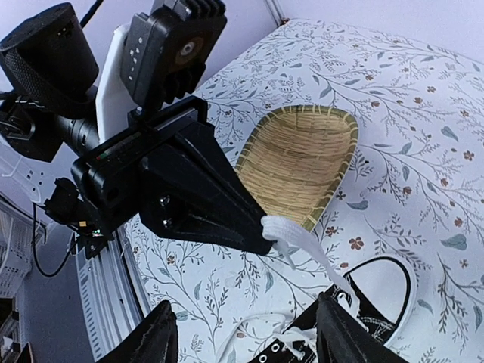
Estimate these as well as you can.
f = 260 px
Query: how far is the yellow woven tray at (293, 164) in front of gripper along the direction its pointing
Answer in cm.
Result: 28.2
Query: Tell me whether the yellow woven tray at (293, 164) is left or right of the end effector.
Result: right
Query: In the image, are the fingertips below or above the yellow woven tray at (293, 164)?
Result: below
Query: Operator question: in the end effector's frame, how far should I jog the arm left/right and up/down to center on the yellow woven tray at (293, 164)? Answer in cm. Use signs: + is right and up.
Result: 7.3, -5.0
